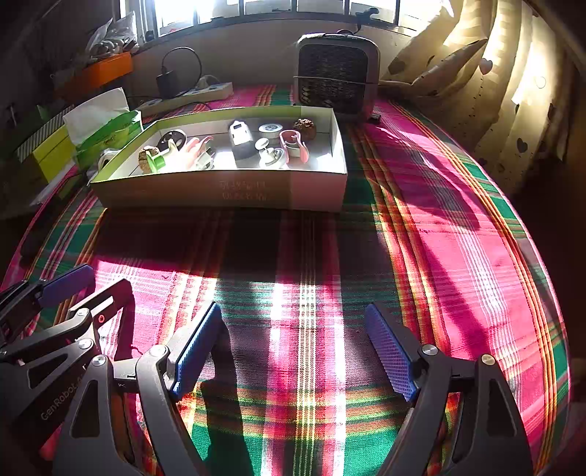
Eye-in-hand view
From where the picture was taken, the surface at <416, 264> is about 13.8cm away.
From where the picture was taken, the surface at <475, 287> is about 12.3cm away.
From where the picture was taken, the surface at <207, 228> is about 15.9cm away.
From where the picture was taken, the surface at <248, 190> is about 15.4cm away.
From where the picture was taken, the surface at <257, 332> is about 11.4cm away.
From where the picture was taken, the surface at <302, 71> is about 24.0cm away.
